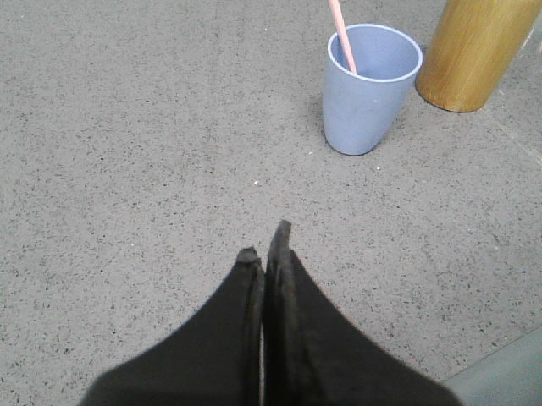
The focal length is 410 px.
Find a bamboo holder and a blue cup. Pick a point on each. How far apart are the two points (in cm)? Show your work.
Bamboo holder: at (478, 37), depth ≈ 38.9 cm
Blue cup: at (362, 103), depth ≈ 34.5 cm
Difference in the image plane ≈ 13.7 cm
Depth difference = 38.9 − 34.5 = 4.4 cm
Distance = √(difference in the image plane² + depth difference²) = √(13.7² + 4.4²) = 14.4 cm
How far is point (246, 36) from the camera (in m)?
0.534
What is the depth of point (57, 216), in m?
0.365
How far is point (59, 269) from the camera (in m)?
0.335
